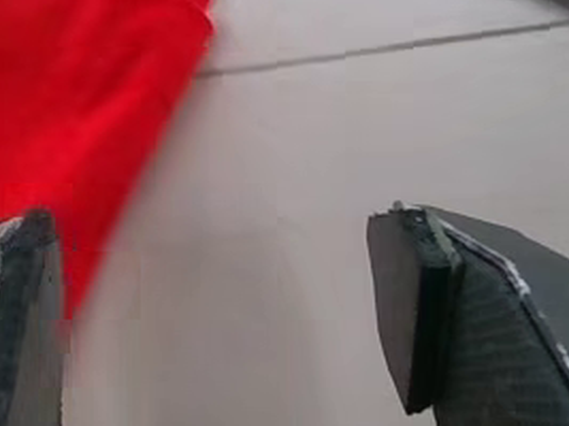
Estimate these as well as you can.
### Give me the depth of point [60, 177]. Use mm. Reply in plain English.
Its depth is about 124 mm.

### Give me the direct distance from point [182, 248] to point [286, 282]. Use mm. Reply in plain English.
roughly 16 mm

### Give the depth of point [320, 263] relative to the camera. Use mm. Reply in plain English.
Roughly 124 mm from the viewpoint.

